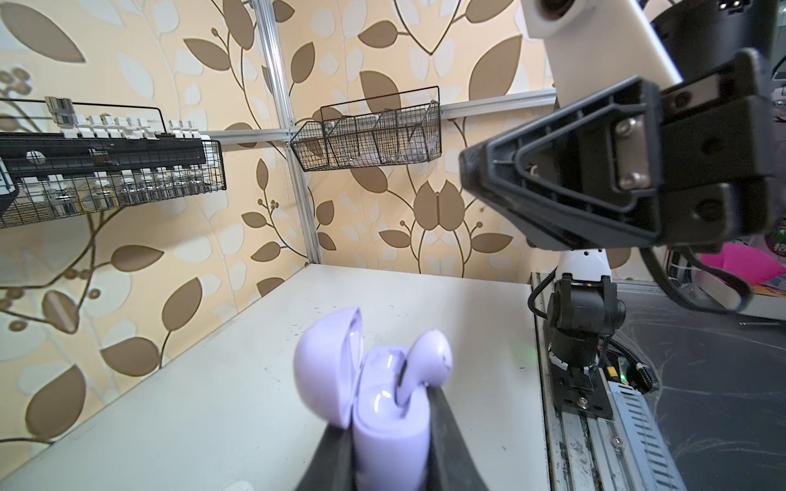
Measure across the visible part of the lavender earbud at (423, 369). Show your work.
Physical span ≈ 1.3 cm
Opposite edges: (404, 363), (448, 378)
Span in pixels = √((448 − 404)² + (378 − 363)²) = 46 px
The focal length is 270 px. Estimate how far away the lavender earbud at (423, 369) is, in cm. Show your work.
Distance = focal length × physical span / span in pixels = 270 × 1.3 / 46 = 7.6 cm
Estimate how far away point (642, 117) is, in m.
0.110
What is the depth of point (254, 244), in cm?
80.0
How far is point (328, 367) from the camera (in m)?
0.067
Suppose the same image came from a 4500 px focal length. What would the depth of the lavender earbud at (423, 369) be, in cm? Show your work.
Distance = focal length × physical span / span in pixels = 4500 × 1.3 / 46 = 127.2 cm
